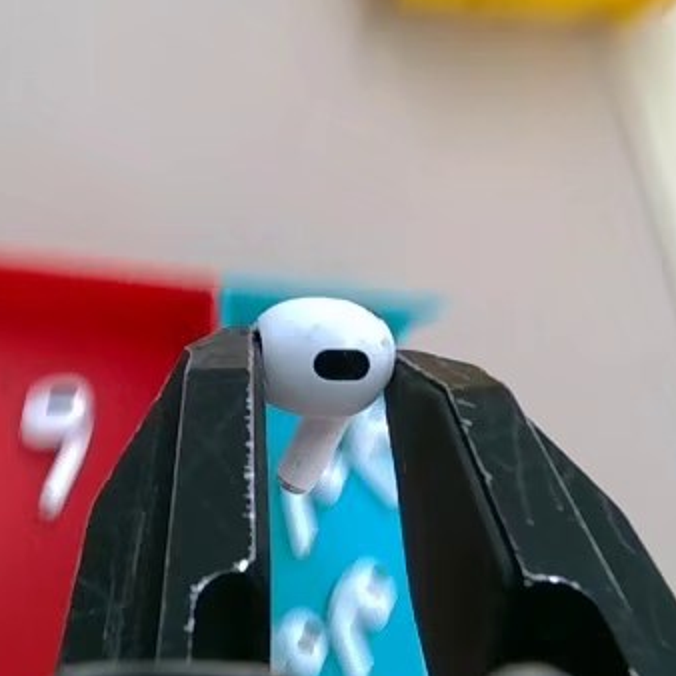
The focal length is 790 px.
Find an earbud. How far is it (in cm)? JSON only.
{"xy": [59, 419], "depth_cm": 19.8}
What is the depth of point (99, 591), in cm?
6.0
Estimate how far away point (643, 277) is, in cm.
32.3
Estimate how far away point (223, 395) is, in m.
0.079
